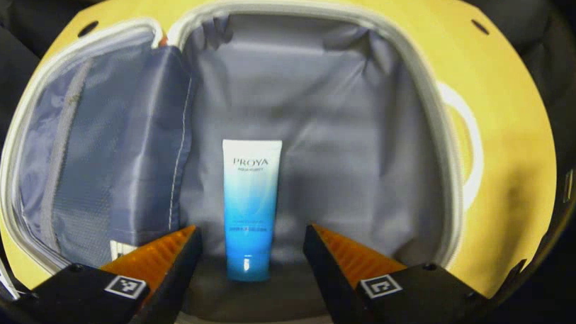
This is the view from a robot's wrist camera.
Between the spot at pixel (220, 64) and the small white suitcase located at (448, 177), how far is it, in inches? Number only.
8.7
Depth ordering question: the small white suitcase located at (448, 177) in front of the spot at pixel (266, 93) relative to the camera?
yes
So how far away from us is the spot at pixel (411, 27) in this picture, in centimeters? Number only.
23.5
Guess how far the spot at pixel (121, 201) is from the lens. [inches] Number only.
4.0
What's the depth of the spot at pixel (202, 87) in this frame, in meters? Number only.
0.175
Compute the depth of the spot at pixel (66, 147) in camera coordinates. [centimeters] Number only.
12.7
